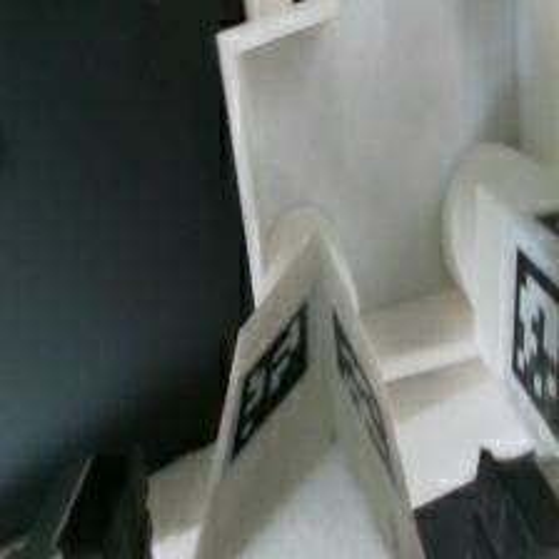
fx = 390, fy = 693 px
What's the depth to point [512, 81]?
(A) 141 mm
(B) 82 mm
(A)
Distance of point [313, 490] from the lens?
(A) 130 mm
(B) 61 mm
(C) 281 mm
(B)
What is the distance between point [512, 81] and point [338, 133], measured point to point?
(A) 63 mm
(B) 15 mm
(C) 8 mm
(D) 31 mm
(A)
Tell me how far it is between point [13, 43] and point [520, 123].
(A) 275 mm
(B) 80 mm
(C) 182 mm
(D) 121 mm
(C)
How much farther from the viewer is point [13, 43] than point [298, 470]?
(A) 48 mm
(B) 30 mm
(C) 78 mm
(C)
